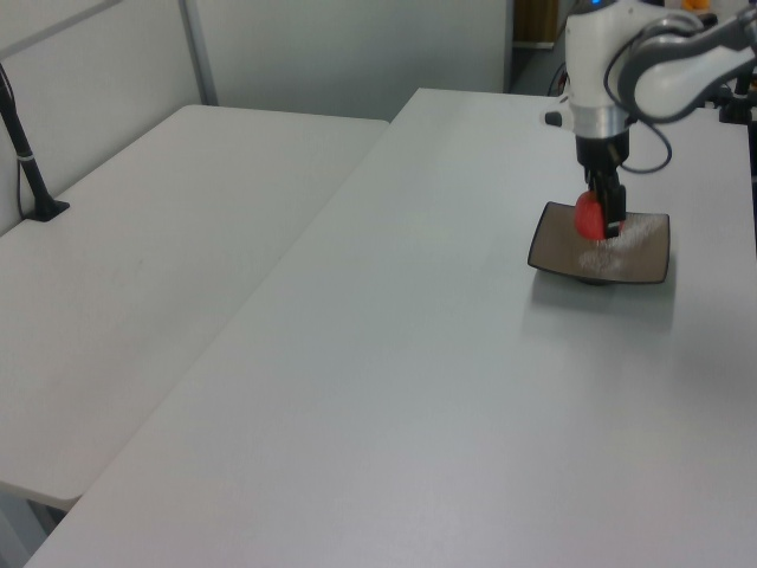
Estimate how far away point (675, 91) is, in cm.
86.2
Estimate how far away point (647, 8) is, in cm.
93.6
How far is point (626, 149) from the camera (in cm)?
105.6
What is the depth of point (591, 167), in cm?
106.6
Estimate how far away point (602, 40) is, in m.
0.938
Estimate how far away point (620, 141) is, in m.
1.037
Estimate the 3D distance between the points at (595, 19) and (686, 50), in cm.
13.3
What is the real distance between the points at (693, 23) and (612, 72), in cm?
11.3
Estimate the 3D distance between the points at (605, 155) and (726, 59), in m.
0.236
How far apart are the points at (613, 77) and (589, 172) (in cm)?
17.9
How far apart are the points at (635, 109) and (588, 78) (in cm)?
10.1
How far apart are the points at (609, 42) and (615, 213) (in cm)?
25.9
